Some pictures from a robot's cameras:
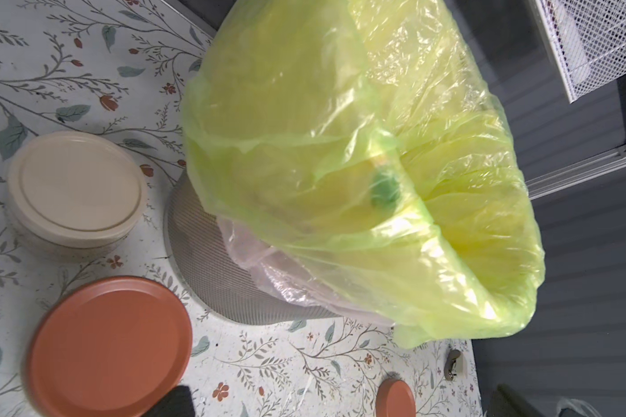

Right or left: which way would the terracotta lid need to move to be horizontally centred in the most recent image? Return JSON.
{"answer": "right"}
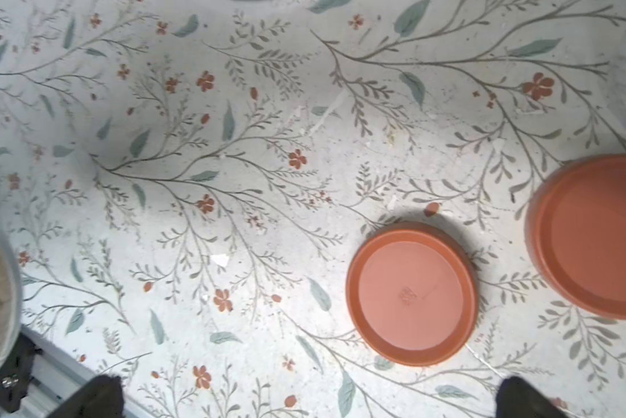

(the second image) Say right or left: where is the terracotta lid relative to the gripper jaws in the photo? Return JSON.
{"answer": "right"}
